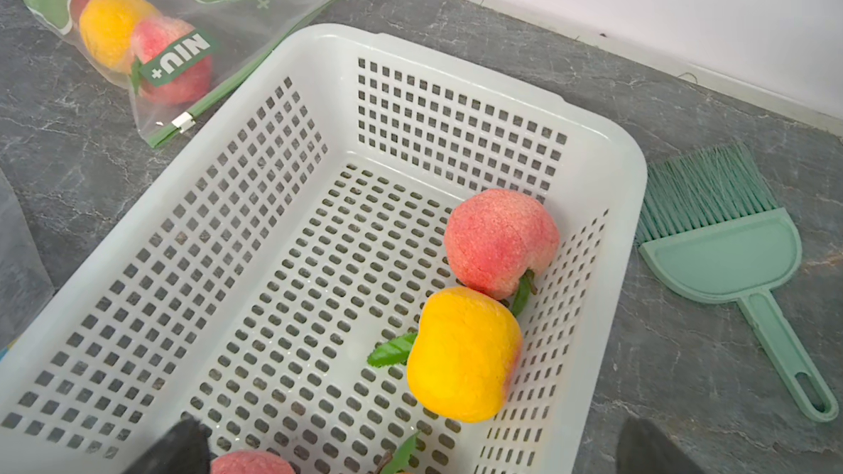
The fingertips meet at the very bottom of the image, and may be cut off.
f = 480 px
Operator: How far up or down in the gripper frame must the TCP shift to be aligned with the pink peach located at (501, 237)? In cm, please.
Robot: down by 7.8
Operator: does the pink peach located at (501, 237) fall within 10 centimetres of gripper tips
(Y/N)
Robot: N
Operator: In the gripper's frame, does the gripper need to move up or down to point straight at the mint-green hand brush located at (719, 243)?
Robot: down
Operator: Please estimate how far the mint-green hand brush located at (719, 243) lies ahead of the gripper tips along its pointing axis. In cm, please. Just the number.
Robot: 24.6
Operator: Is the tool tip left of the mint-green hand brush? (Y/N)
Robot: Y
